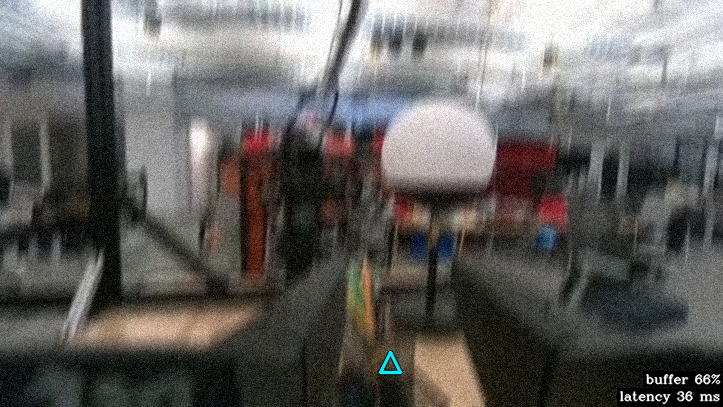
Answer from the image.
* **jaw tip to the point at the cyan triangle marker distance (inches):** 13
